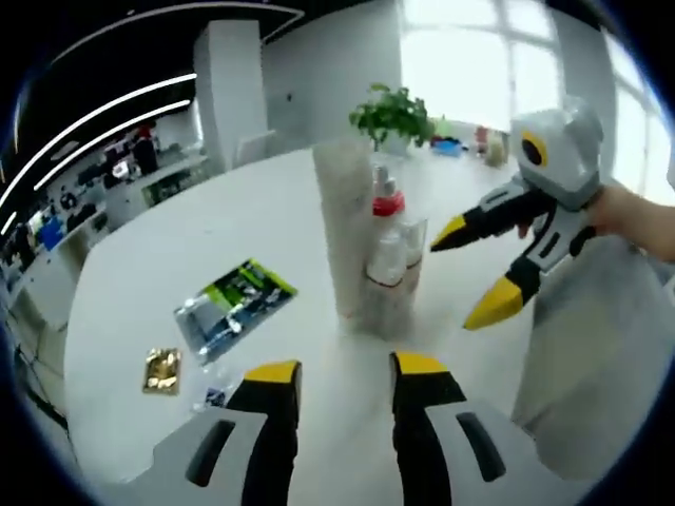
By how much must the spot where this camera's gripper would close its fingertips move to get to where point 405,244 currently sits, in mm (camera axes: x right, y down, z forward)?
(53, -57, 50)

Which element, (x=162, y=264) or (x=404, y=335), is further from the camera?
(x=162, y=264)

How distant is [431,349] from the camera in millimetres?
207

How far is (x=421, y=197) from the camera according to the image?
53.0cm

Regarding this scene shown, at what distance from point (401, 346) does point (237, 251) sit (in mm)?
315

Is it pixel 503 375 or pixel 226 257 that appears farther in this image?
pixel 226 257

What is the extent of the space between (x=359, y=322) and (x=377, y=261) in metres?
0.085

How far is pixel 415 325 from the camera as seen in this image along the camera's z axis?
0.235 meters

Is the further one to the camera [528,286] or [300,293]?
[300,293]

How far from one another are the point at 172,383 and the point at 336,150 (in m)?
0.289

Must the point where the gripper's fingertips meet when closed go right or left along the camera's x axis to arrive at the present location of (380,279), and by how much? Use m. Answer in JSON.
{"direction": "right", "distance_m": 0.032}

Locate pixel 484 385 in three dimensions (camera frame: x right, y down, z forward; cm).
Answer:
(14.1, 13.2, 16.1)

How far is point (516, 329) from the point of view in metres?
0.204

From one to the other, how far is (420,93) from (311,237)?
2.340 metres

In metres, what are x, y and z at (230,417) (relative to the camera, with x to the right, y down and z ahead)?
(-0.038, 0.056, 0.053)

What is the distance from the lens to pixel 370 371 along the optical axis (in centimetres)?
19.5

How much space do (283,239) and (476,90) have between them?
7.694 ft

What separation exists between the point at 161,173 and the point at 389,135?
2.416 m

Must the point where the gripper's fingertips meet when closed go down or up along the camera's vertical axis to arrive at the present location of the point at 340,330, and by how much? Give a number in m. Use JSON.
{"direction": "down", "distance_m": 0.036}

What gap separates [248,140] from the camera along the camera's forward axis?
1.014 metres

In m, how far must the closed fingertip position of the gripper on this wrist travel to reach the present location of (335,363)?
0.101

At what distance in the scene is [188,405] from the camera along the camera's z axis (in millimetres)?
151

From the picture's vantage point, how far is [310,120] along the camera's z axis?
9.122ft

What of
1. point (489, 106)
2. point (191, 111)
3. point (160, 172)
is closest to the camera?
point (489, 106)

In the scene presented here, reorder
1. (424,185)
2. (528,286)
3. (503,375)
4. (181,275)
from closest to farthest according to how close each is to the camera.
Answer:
(528,286) < (503,375) < (181,275) < (424,185)

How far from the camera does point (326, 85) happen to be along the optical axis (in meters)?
2.341

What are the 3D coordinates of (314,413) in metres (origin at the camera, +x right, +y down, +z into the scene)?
(-0.025, 0.144, 0.161)
